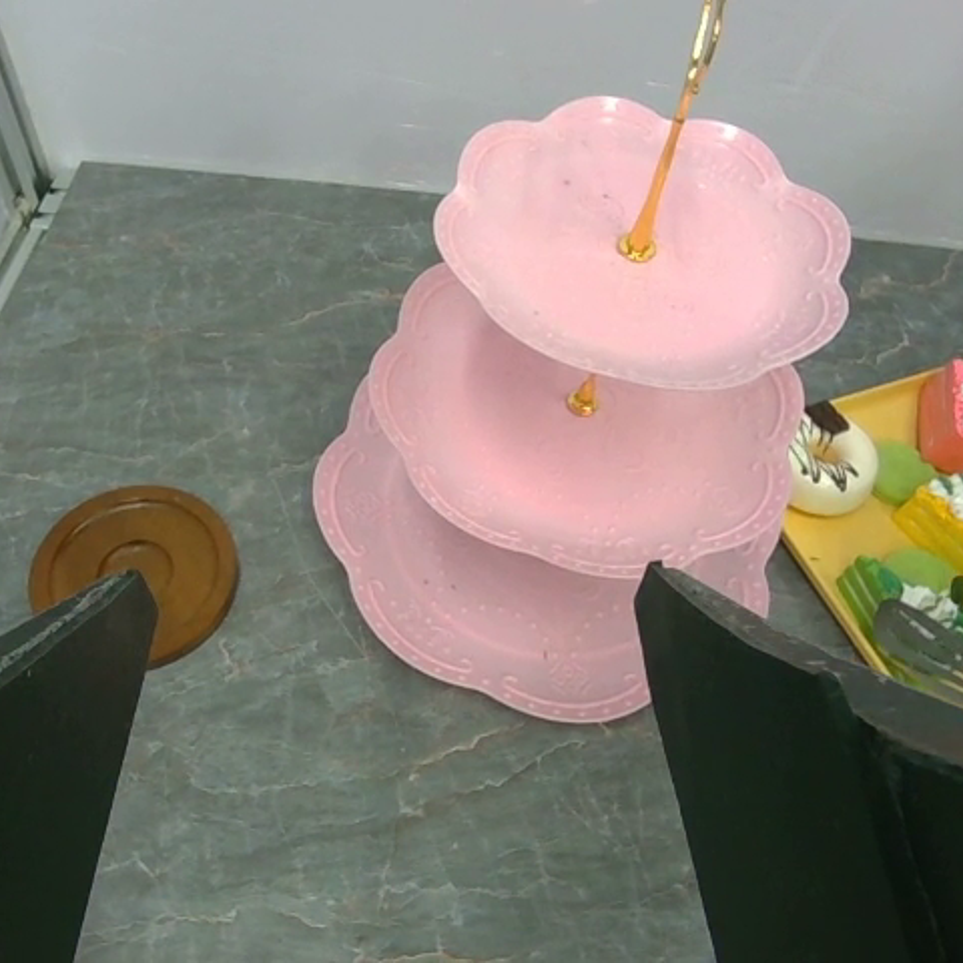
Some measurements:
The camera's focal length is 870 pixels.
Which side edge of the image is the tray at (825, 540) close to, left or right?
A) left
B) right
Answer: B) right
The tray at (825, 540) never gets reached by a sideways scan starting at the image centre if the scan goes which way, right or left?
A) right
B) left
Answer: B) left
